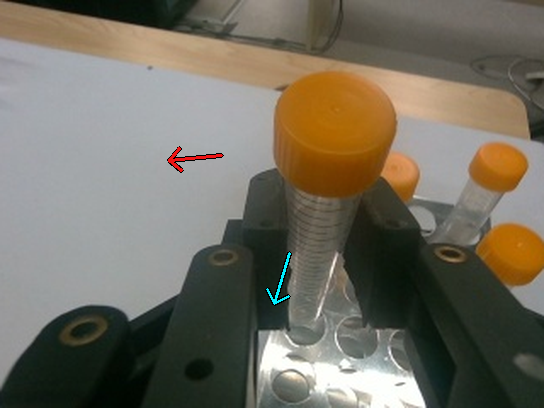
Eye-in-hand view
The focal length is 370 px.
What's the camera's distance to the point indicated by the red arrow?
12.7 inches
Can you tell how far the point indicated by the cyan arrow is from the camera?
3.2 inches
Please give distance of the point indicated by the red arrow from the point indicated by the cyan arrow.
10.3 inches
